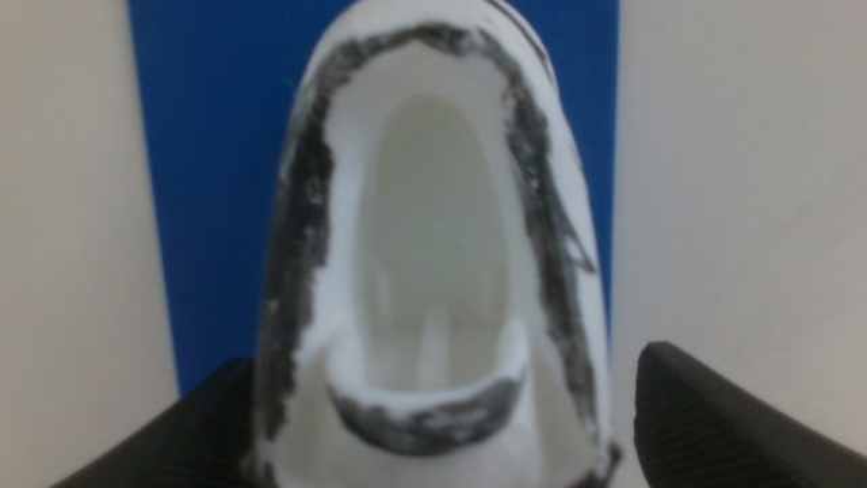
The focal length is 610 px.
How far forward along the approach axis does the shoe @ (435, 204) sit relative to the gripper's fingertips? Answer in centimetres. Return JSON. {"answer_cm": 2.8}
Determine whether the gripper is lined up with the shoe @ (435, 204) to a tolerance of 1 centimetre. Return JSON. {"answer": false}
